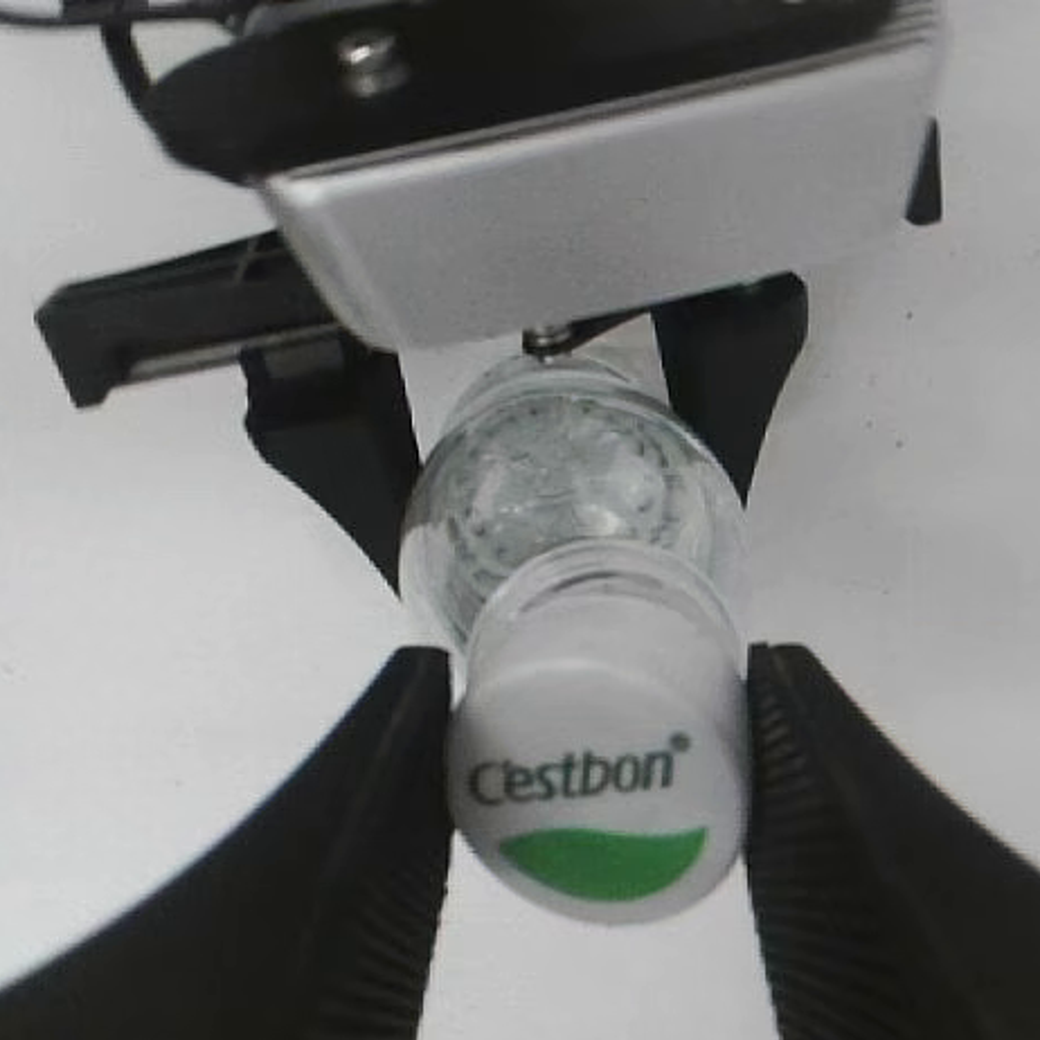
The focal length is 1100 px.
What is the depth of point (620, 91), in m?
0.11
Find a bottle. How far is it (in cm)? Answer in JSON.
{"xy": [575, 523], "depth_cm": 15.5}
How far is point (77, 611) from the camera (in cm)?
27.7
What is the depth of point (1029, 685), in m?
0.30
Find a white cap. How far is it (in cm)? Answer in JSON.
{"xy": [599, 725], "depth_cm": 10.7}
